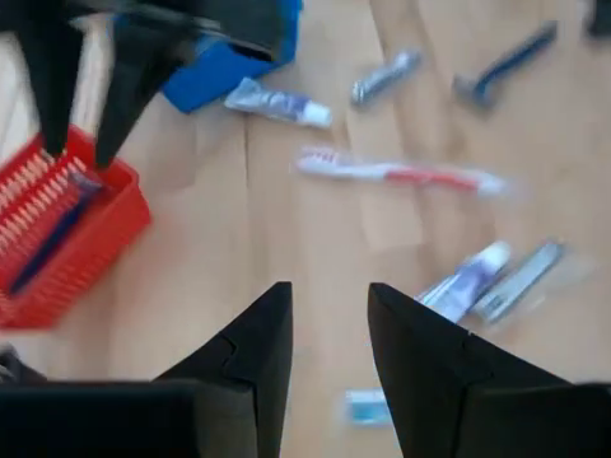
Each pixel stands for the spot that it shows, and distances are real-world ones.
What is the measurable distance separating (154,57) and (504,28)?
336 millimetres

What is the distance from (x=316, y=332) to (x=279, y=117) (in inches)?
7.59

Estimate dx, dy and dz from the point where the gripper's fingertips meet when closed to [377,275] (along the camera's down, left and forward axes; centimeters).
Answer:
(1.4, -4.5, 19.2)

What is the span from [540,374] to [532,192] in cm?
29.0

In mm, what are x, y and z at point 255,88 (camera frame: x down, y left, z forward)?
(-127, 46, 373)

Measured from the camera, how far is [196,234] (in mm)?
335

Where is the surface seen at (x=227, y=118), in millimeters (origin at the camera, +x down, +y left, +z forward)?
(-103, 73, 383)

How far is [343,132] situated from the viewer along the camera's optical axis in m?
0.36

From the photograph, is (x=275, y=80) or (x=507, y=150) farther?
(x=275, y=80)

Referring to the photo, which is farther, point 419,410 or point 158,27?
point 158,27

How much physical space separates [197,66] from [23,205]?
19.1cm

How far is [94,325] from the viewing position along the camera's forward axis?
313mm

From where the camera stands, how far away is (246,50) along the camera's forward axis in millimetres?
231

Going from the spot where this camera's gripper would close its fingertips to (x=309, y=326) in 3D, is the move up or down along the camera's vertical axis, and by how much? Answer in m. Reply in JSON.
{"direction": "down", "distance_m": 0.049}

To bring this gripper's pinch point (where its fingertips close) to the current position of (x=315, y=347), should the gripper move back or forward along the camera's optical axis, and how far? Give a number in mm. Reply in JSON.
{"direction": "forward", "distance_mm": 176}

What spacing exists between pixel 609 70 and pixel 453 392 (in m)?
0.40

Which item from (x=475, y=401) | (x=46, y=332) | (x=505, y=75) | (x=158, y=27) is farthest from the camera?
(x=505, y=75)

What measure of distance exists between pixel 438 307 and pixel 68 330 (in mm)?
277

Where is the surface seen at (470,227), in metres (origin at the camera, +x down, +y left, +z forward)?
(-0.001, -0.122, 0.307)

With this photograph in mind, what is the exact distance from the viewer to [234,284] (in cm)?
31.3

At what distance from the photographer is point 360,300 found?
29.5 centimetres

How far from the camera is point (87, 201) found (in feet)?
1.16

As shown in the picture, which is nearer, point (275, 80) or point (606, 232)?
point (606, 232)

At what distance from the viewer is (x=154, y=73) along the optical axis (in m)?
0.20

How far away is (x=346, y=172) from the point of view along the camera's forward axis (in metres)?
0.34

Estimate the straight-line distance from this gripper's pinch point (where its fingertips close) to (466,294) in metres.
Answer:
0.19

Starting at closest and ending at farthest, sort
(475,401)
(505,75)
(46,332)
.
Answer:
(475,401) → (46,332) → (505,75)
